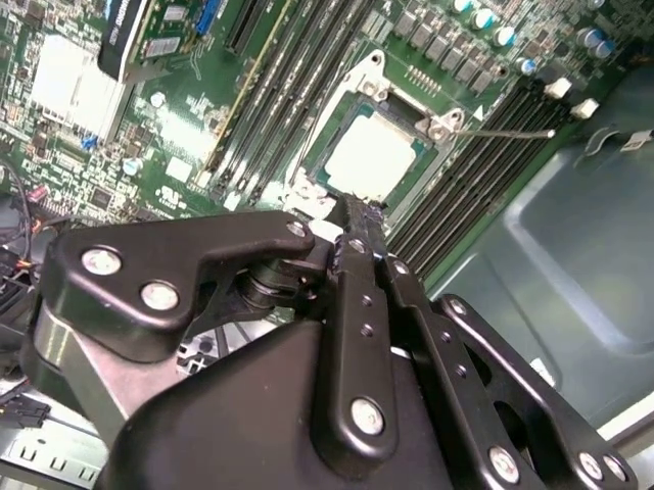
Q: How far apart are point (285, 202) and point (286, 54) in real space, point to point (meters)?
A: Approx. 0.087 meters
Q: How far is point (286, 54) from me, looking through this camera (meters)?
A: Approx. 0.215 meters
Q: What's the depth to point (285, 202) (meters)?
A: Approx. 0.258 meters
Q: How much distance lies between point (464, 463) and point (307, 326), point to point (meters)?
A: Approx. 0.039 meters
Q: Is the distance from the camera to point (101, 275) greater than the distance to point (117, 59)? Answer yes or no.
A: No
